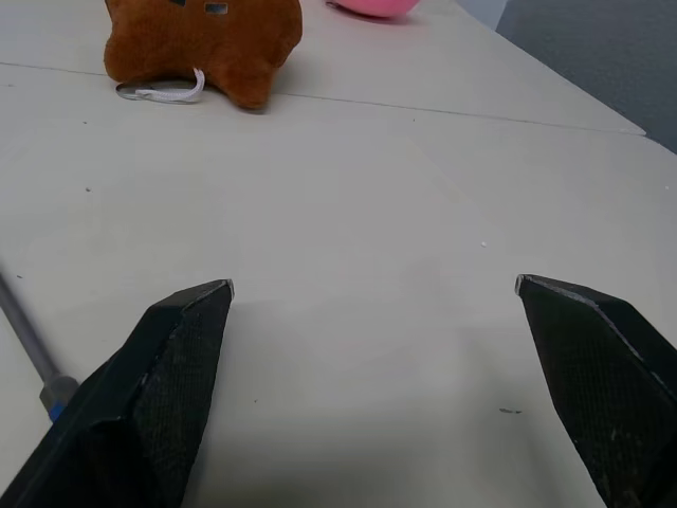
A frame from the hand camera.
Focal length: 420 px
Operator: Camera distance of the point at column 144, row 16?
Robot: 18.9 cm
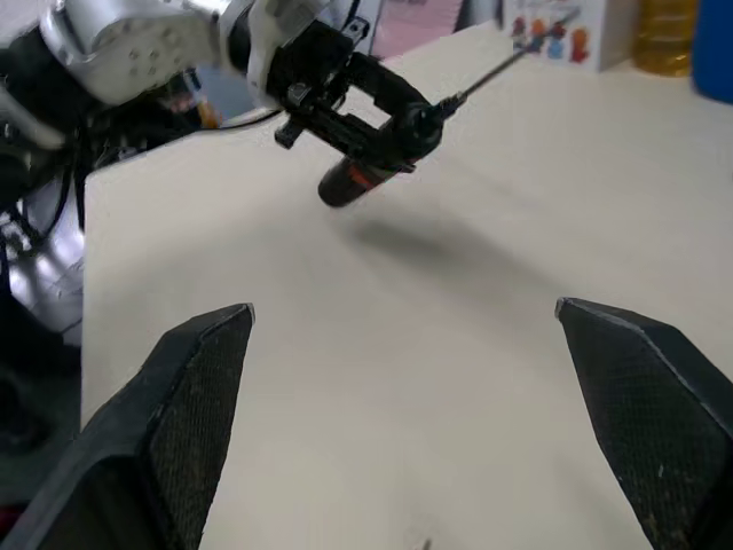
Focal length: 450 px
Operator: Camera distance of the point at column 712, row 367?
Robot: 6.6 cm
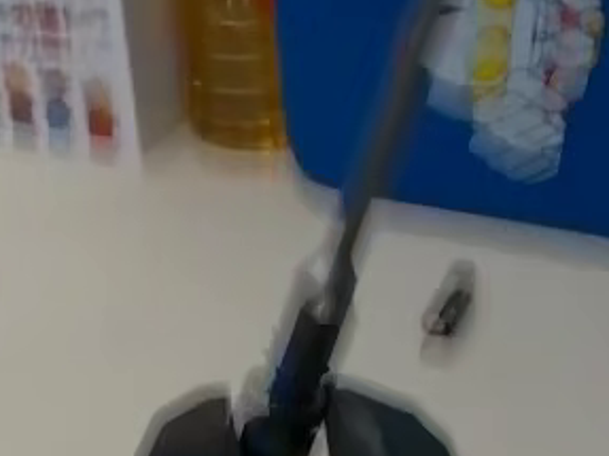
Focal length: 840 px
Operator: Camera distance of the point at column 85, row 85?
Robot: 55.2 cm
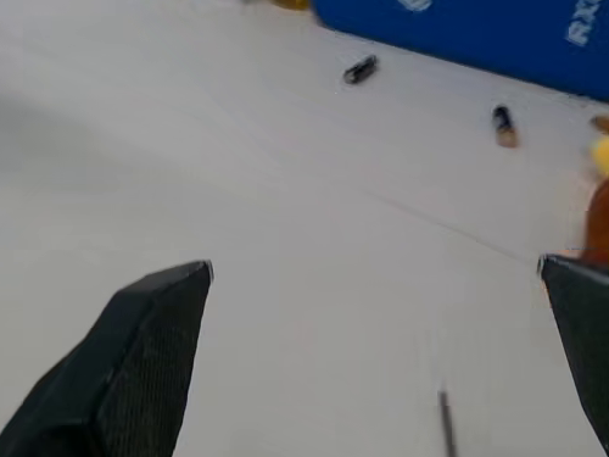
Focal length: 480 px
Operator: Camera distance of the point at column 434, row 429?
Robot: 19.7 cm
